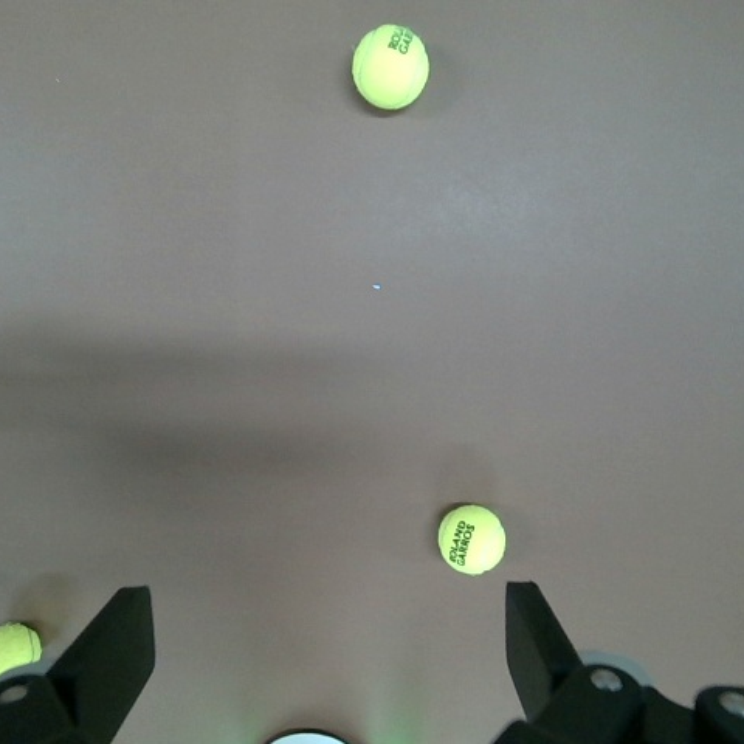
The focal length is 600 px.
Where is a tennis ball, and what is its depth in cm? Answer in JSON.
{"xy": [391, 58], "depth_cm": 51.2}
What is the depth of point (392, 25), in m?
0.521
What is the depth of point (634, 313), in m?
0.608
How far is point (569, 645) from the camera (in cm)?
12.2
